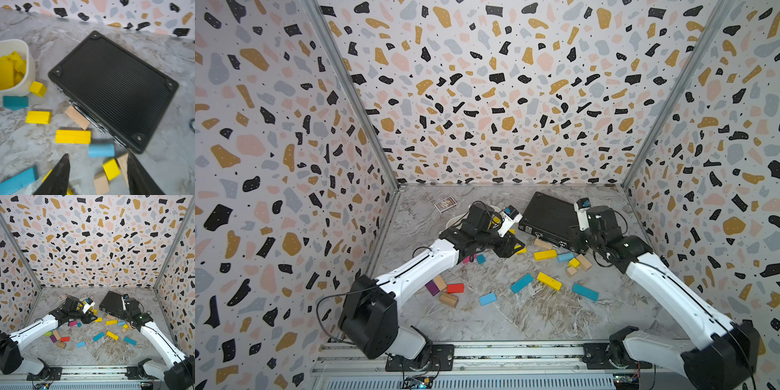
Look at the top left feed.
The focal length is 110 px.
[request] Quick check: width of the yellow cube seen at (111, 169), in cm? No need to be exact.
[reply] 3 cm.
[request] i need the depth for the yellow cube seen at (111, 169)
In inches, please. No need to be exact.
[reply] 10 in.
